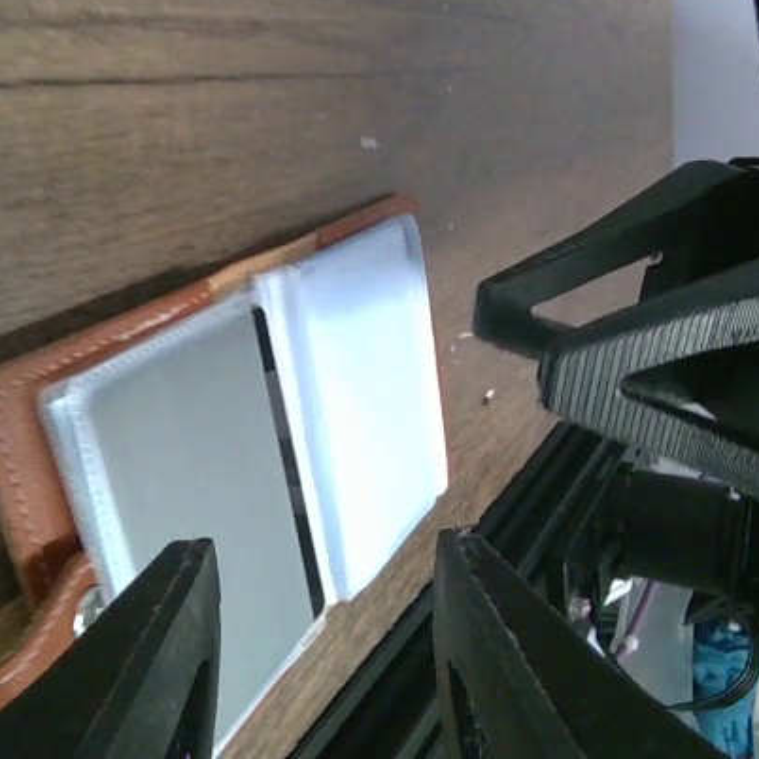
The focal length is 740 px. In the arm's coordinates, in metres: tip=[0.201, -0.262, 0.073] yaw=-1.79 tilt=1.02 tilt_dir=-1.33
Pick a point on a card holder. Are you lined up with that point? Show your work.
Card holder: pixel (27, 635)
Spot straight below the gripper: (52, 506)
Error right in the picture ≈ -0.011 m
Error up in the picture ≈ -0.017 m
Picture right, in the arm's axes = (cos(yaw), sin(yaw)) = (cos(-1.79), sin(-1.79)) = (-0.217, -0.976)
Picture up, in the arm's axes = (-sin(yaw), cos(yaw)) = (0.976, -0.217)
Move = error right × picture right + error up × picture up = -0.011 × (-0.217, -0.976) + (-0.017) × (0.976, -0.217) = (-0.014, 0.014) m
Target = tip + move = (0.201, -0.262) + (-0.014, 0.014) = (0.187, -0.248) m
Length of the move = √((-0.014)² + 0.014²) = 0.01980 m
Lined up (within 0.02 m)? 0.01980 < 0.02, so yes
